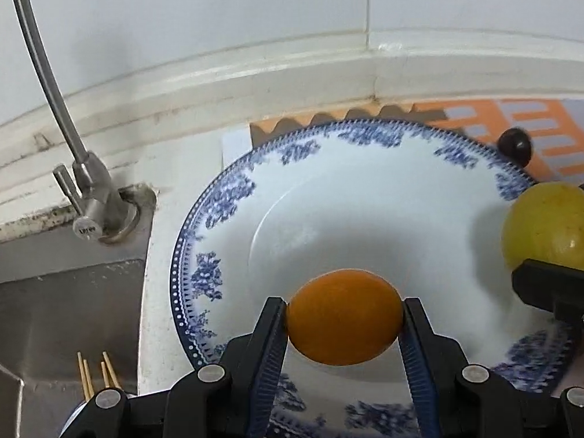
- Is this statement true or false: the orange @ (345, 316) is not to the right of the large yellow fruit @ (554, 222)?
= true
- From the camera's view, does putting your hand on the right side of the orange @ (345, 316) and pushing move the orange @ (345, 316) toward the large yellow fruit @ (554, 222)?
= no
